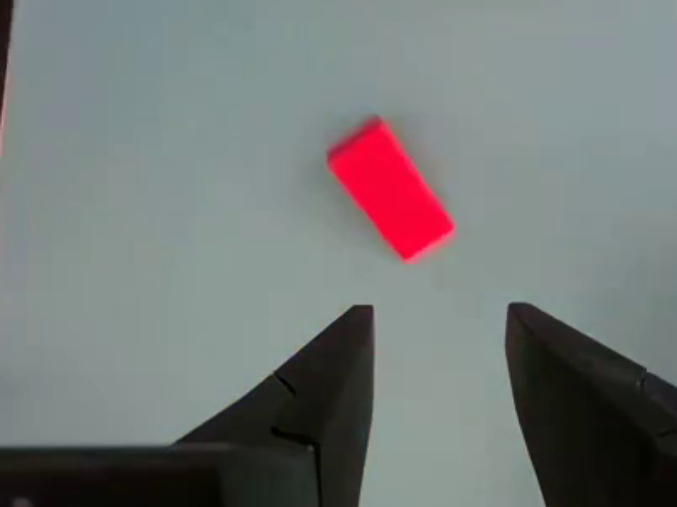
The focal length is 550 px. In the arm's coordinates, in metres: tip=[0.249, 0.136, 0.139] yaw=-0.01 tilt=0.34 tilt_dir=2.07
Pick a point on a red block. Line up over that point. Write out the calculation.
Red block: pixel (373, 167)
Where the gripper would land: (478, 265)
Gap right in the image ≈ -0.044 m
Gap up in the image ≈ 0.043 m
Image right, in the arm's axes = (cos(yaw), sin(yaw)) = (cos(-0.01), sin(-0.01)) = (1.000, -0.010)
Image up, in the arm's axes = (-sin(yaw), cos(yaw)) = (0.010, 1.000)
Move = gap right × image right + gap up × image up = -0.044 × (1.000, -0.010) + 0.043 × (0.010, 1.000) = (-0.044, 0.043) m
Target = tip + move = (0.249, 0.136) + (-0.044, 0.043) = (0.205, 0.179) m
Distance to move = √((-0.044)² + 0.043²) = 0.062 m
Already lined up (within 0.02 m)? 0.062 ≥ 0.02, so no
